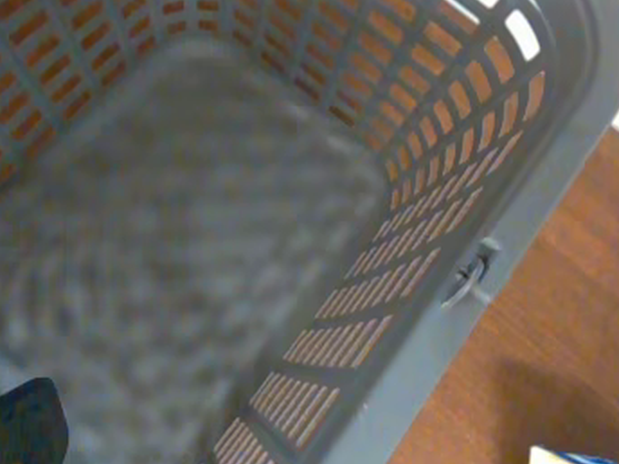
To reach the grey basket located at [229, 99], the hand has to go left.
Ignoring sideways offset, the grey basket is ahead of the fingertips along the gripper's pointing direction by 39.9 centimetres.
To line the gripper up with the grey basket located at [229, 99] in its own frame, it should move 10.5 centimetres left and 6.5 centimetres down.
